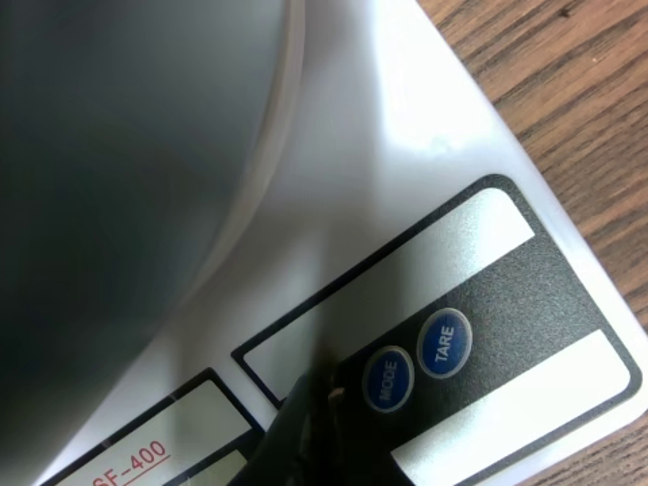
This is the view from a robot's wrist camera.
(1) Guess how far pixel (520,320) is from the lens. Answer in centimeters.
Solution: 8.8 cm
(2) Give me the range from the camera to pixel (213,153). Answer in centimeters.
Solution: 9.6 cm
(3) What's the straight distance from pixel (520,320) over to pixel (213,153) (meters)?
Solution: 0.073 m
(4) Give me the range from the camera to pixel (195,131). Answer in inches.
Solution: 3.8 in
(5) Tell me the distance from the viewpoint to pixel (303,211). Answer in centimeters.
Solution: 9.2 cm
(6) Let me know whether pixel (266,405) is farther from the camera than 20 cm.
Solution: No
